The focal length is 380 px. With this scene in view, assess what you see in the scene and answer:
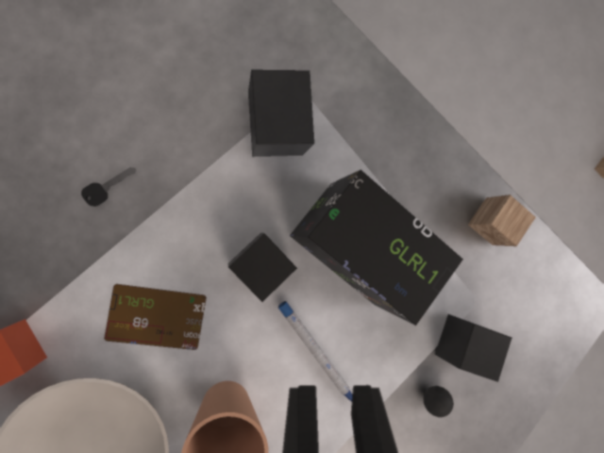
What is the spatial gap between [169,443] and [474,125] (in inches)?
55.50

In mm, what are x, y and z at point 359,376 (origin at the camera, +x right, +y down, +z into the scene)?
(60, 158, 403)

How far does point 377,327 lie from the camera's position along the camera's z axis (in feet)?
1.338

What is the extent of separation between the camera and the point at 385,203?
1.023 feet

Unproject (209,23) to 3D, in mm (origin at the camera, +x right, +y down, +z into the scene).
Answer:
(-91, -202, 379)

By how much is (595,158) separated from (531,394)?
145.9 cm

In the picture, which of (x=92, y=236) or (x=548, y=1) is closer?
(x=92, y=236)

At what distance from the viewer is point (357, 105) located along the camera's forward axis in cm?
40.7

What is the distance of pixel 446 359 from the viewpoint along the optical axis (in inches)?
15.62

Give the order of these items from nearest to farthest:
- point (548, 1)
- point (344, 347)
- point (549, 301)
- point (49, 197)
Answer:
1. point (49, 197)
2. point (344, 347)
3. point (549, 301)
4. point (548, 1)

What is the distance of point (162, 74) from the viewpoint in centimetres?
37.0

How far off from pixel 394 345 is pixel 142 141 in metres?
0.331

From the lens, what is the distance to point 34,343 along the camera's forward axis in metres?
0.339

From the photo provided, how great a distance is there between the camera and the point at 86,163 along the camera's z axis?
1.169ft

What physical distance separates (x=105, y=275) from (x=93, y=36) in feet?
0.736

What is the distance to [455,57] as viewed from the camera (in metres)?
1.392

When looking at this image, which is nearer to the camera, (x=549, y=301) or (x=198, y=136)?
(x=198, y=136)
